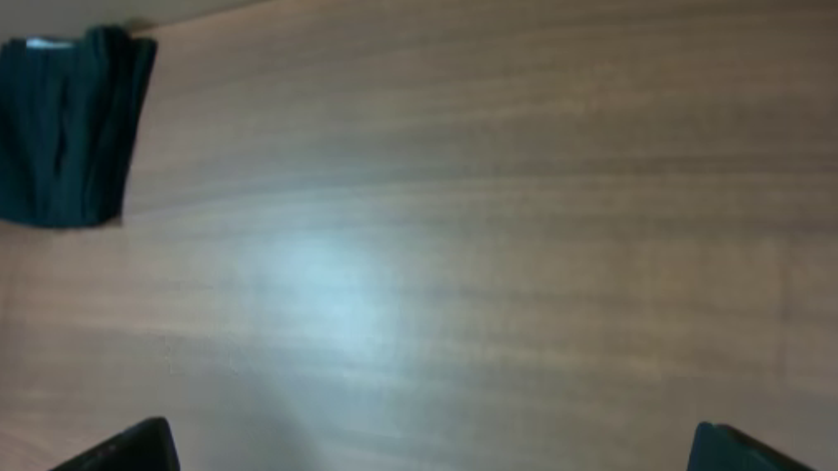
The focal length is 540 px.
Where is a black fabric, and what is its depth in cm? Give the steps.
Position in the image: (43, 161)
Endpoints: (28, 223), (66, 49)
Size in the image = sqrt((66 - 28)^2 + (223 - 49)^2) = 178 px
Actual size: about 22.6 cm
Distance = focal length * actual size / size in the image = 540 * 22.6 / 178 = 68.6 cm
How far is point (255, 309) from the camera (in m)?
0.51
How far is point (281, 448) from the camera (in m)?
0.47
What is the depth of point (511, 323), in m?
0.42
